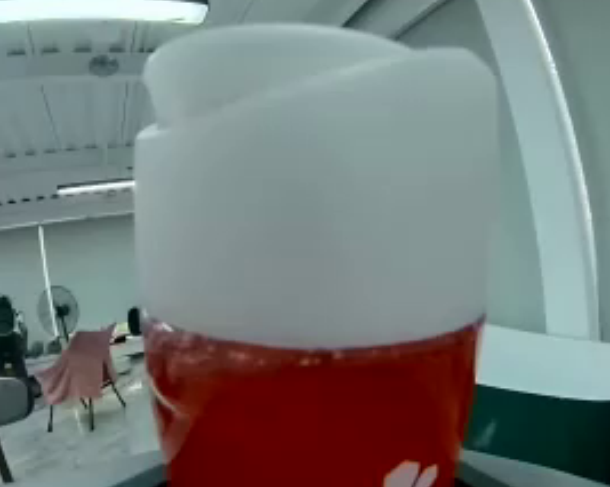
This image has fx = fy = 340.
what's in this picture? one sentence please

a close-up of a container with a frosted white top and a see-through red lower part, with a big room behind it that has a fan and a chair with pink cloth.

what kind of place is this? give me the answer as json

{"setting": "large indoor room"}

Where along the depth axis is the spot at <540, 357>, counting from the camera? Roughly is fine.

approximately 1.3m

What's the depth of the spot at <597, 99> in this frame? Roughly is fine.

approximately 1.2m

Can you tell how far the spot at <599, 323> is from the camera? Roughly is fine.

approximately 1.3m

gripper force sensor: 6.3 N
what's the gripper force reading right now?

the gripper force sensor reads 6.3 N.

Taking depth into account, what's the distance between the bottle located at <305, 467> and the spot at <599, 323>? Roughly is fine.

approximately 1.8m

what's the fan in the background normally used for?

it's used to move air around and keep people cool.

